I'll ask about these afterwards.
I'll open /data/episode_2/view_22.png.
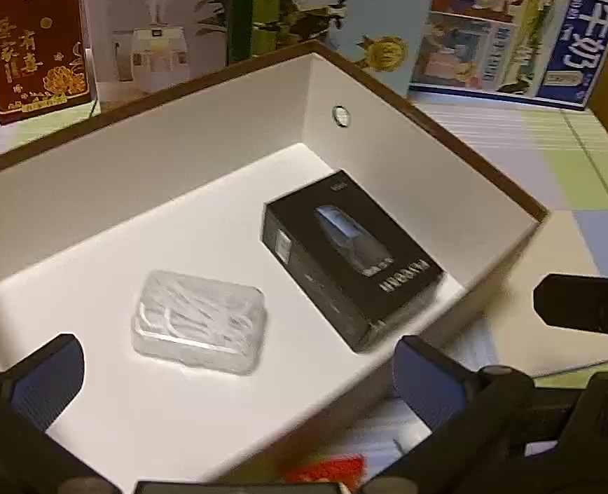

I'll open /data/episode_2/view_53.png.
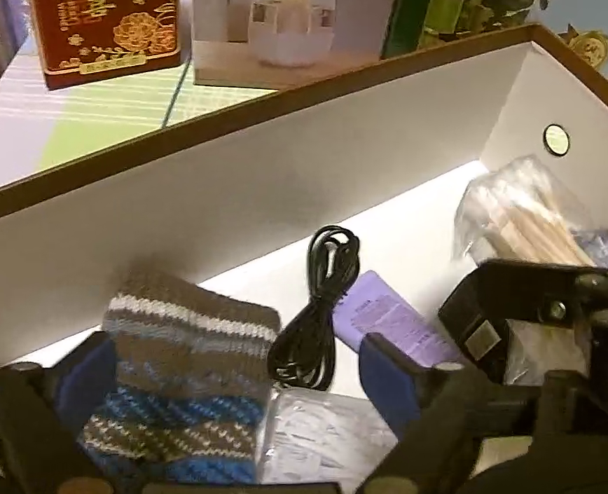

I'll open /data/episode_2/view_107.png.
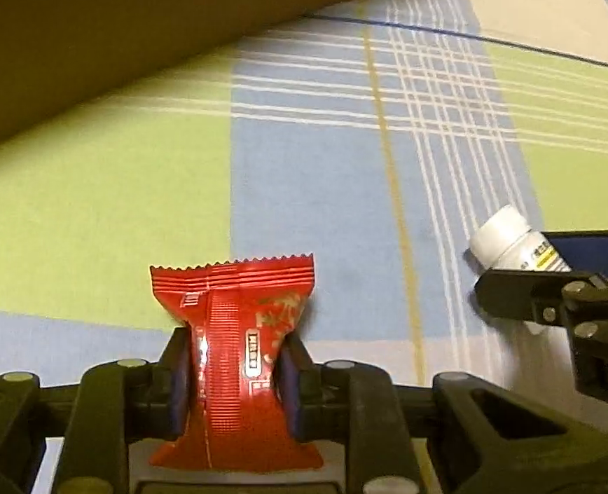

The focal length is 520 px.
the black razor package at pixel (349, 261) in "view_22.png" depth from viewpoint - 0.373 metres.
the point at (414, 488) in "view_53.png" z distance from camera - 0.064 metres.
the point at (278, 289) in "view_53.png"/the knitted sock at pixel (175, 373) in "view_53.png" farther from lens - The point at (278, 289) in "view_53.png".
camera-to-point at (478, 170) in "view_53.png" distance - 0.349 metres.
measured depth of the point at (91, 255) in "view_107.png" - 0.185 metres.
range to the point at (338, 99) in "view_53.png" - 0.216 metres.
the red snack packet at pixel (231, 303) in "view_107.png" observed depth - 0.147 metres.
